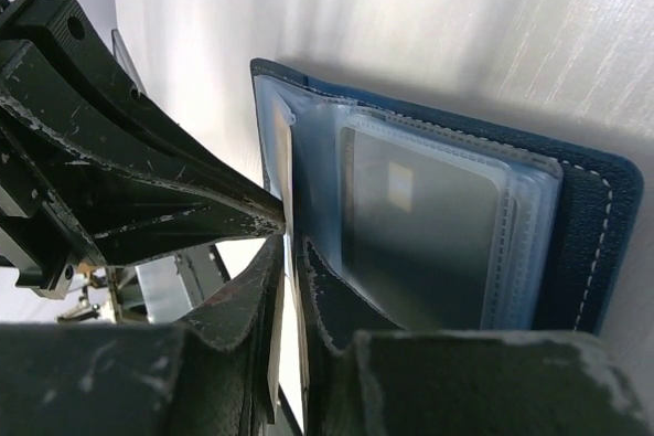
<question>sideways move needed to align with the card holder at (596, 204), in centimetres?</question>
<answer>5.8 centimeters to the right</answer>
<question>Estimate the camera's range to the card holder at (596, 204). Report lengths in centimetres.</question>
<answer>7.8 centimeters</answer>
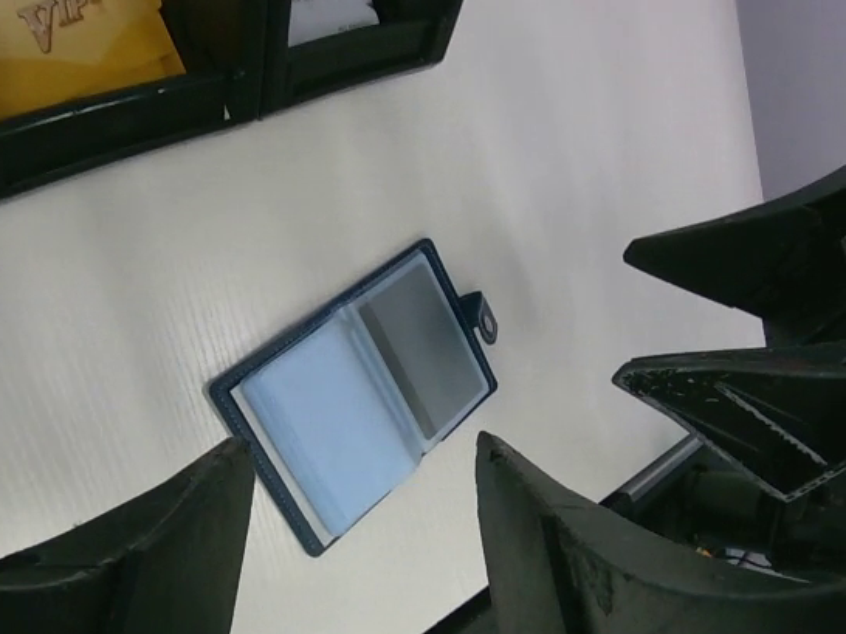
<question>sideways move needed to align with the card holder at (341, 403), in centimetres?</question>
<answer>1.0 centimeters to the left</answer>
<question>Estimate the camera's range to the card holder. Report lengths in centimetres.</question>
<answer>30.6 centimeters</answer>
